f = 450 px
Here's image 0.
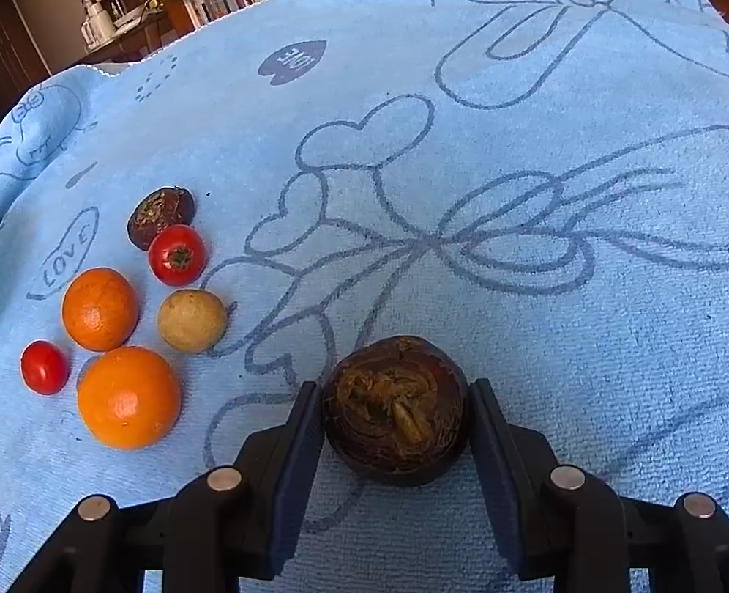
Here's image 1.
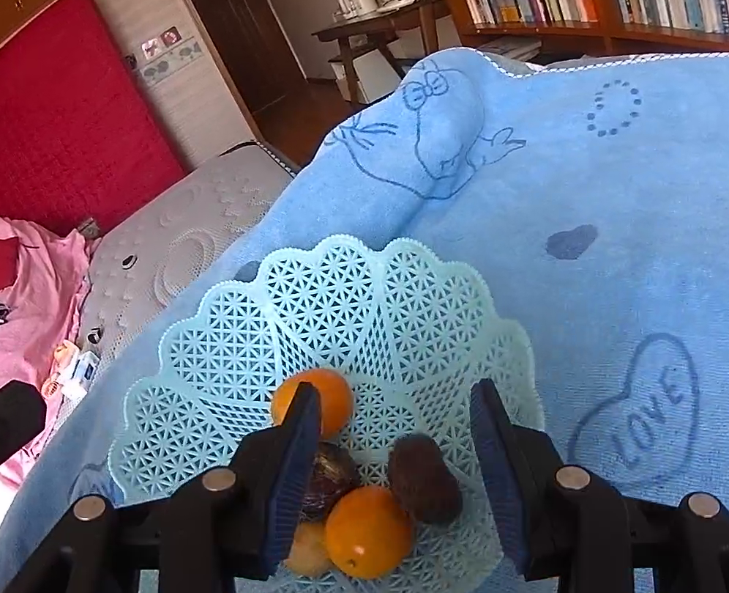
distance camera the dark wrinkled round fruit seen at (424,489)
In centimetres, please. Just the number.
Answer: 16.0
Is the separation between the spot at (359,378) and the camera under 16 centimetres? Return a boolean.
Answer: False
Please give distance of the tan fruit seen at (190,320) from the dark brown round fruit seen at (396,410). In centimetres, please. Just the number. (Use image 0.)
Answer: 9.2
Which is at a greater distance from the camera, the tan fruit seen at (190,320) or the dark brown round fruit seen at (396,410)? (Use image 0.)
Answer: tan fruit
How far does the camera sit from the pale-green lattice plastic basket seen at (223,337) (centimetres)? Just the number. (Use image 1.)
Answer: 26.9
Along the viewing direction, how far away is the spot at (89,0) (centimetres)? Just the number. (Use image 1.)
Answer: 218.5
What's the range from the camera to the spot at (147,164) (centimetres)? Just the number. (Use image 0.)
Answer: 29.6
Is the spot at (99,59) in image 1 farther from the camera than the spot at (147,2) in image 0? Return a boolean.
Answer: True
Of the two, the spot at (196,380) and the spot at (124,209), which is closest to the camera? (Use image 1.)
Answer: spot at (196,380)
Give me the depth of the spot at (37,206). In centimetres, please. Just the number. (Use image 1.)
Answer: 253.1
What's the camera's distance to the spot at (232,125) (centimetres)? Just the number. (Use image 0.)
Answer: 29.1
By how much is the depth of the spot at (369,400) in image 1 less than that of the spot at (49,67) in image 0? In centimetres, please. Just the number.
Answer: 365.7
